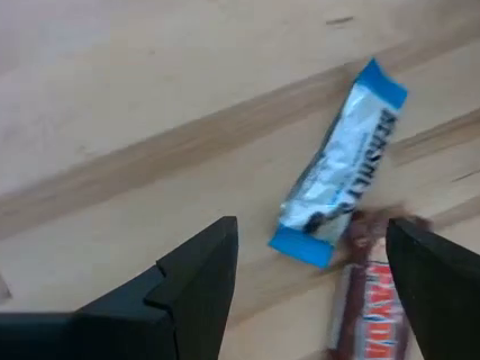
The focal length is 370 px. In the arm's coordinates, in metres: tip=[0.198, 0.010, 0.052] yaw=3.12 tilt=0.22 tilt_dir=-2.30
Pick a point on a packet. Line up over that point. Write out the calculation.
Packet: pixel (333, 182)
Where the gripper would land: (293, 192)
Gap right in the picture ≈ 0.017 m
Gap up in the picture ≈ 0.005 m
Picture right, in the arm's axes = (cos(yaw), sin(yaw)) = (cos(3.12), sin(3.12)) = (-1.000, 0.022)
Picture up, in the arm's axes = (-sin(yaw), cos(yaw)) = (-0.022, -1.000)
Move = gap right × picture right + gap up × picture up = 0.017 × (-1.000, 0.022) + 0.005 × (-0.022, -1.000) = (-0.017, -0.005) m
New position = tip + move = (0.198, 0.010) + (-0.017, -0.005) = (0.181, 0.005) m
Distance to move = √((-0.017)² + (-0.005)²) = 0.018 m
Lined up before the move (within 0.02 m)? 0.018 < 0.02, so yes
